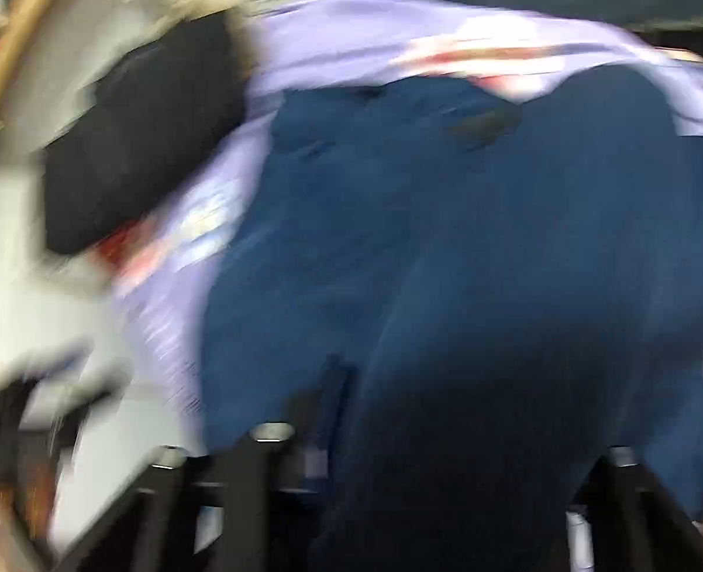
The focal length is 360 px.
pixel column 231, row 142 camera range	0.561 m
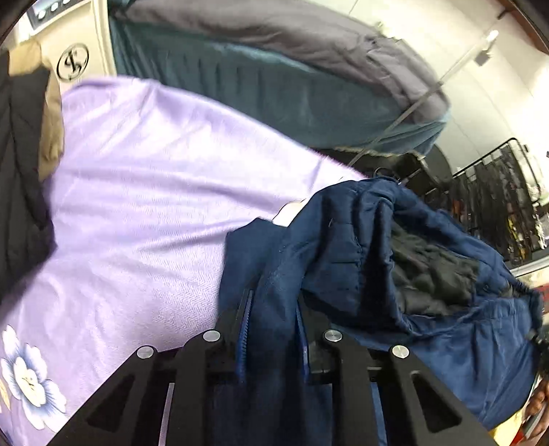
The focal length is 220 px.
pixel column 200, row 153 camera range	0.223 m
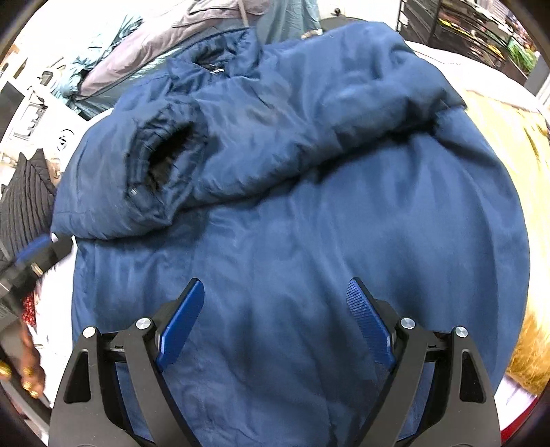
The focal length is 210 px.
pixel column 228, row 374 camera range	0.162 m
